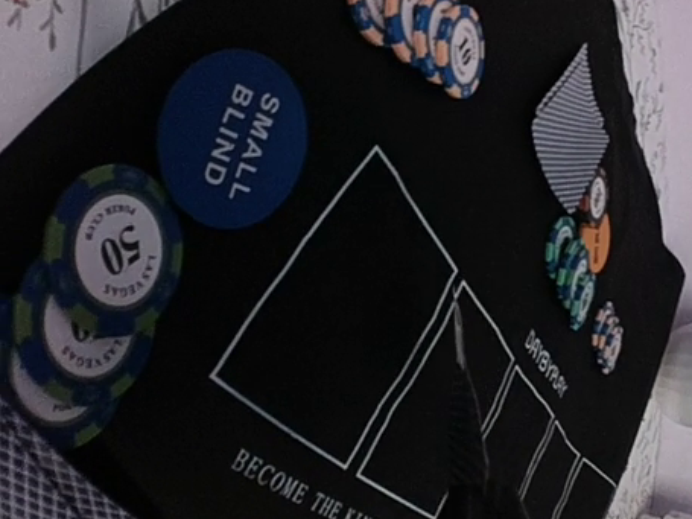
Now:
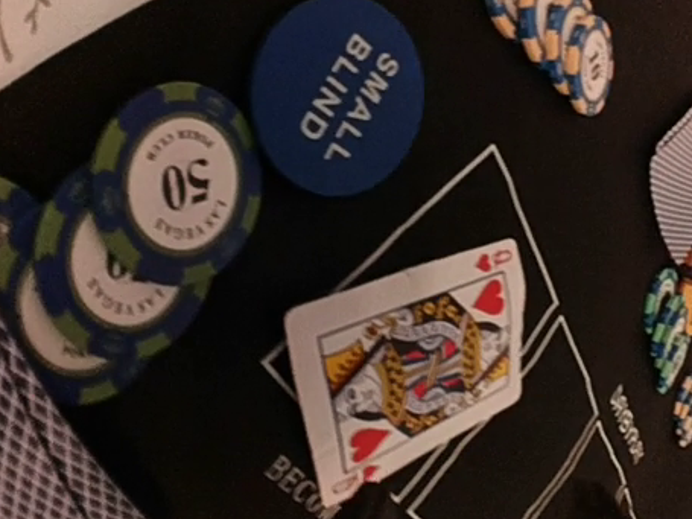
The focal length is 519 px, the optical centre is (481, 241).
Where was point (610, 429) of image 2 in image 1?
[530, 371]
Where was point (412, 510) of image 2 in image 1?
[360, 473]
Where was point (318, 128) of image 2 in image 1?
[219, 174]
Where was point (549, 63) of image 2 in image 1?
[420, 60]
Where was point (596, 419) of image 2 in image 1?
[514, 364]
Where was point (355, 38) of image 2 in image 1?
[238, 88]
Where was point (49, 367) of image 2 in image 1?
[47, 425]
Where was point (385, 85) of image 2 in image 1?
[270, 122]
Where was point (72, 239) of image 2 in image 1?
[42, 320]
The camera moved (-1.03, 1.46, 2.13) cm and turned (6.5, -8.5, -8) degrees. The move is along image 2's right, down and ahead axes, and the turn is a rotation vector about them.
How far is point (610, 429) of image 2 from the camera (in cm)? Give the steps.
In image 1: (530, 371)
Lens distortion: too large to triangulate
Depth by eye ≈ 25.3 cm
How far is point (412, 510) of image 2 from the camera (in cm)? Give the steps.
In image 1: (360, 473)
Lens distortion: too large to triangulate
Depth by eye ≈ 15.5 cm
